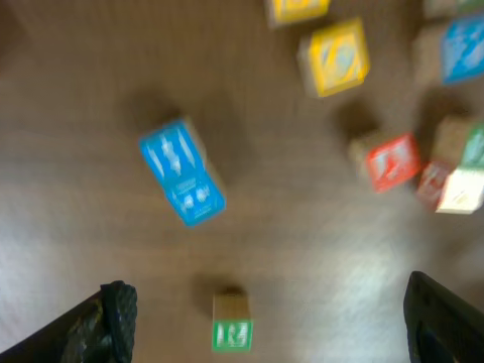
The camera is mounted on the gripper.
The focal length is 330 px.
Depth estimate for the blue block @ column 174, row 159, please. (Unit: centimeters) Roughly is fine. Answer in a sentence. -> In this image, the depth of the blue block @ column 174, row 159 is roughly 19 cm.
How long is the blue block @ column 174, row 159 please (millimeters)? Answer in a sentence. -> At its longest, the blue block @ column 174, row 159 measures roughly 61 mm.
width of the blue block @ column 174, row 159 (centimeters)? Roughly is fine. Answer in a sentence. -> Measured across, the blue block @ column 174, row 159 comes to 3 cm.
